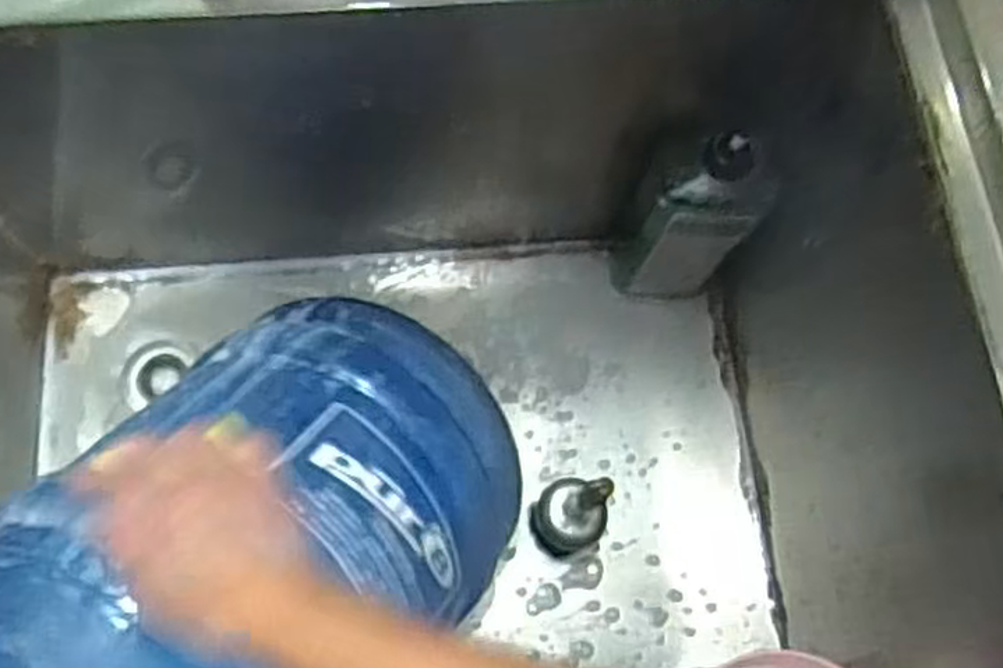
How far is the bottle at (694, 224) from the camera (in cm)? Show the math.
Opposite edges: (734, 129), (661, 299)
True size ≈ 14.8 cm
Apparent size = √((734 - 661)² + (299 - 129)²) = 185 px
Focal length ≈ 980 px
Distance = focal length × true size / apparent size = 980 × 14.8 / 185 = 78.4 cm
